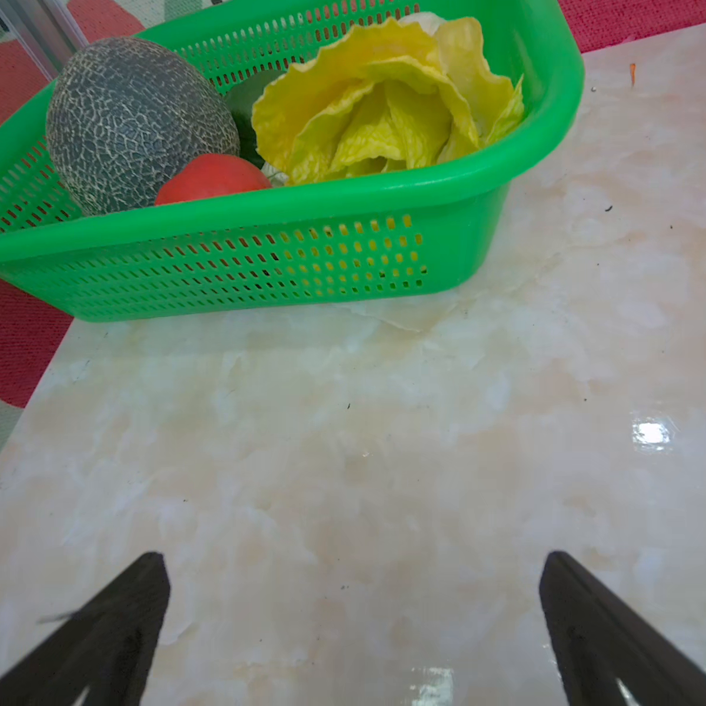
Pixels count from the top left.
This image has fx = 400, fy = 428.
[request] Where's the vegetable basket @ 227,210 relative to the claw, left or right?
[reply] Left
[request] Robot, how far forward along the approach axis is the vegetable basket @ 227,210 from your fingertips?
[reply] Roughly 11.6 cm
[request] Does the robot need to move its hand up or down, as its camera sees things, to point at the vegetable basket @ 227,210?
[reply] Up
